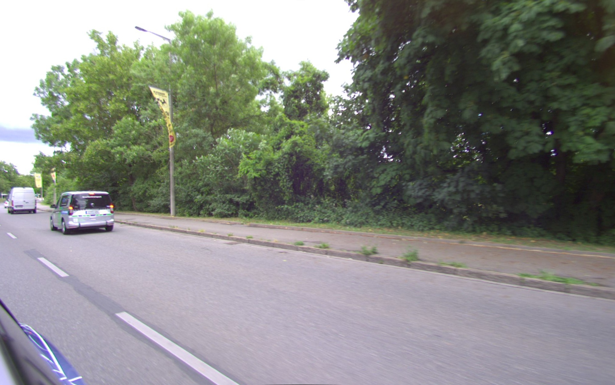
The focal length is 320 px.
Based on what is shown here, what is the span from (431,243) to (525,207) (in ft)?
11.0

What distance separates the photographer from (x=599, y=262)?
5738 millimetres

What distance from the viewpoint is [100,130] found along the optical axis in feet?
99.3

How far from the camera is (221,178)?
17.4 m

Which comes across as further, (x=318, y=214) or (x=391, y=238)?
(x=318, y=214)

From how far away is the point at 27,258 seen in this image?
7747 mm

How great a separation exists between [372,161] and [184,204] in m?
15.6

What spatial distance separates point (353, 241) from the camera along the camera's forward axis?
353 inches

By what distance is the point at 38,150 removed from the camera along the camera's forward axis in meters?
34.9

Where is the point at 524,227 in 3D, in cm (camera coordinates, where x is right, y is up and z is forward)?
(625, -100, 902)

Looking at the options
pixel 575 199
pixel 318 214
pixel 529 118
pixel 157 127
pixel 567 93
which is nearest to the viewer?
pixel 567 93

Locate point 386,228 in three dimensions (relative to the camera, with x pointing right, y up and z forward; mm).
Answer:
(2870, -1237, 10957)

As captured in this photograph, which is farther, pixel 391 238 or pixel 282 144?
pixel 282 144

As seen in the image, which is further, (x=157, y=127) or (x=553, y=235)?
(x=157, y=127)

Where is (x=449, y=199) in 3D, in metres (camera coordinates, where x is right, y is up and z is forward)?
(4.44, -0.23, 9.66)

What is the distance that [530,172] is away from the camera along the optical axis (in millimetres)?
8971

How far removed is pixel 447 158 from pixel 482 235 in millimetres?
2333

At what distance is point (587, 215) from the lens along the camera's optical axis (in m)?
9.33

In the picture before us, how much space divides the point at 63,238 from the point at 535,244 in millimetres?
14406

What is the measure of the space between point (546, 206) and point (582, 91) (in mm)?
3250

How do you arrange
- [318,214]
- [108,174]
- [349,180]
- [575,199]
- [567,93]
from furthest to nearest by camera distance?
[108,174]
[349,180]
[318,214]
[575,199]
[567,93]

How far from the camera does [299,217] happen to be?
14026 mm

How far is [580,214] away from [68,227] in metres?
17.7
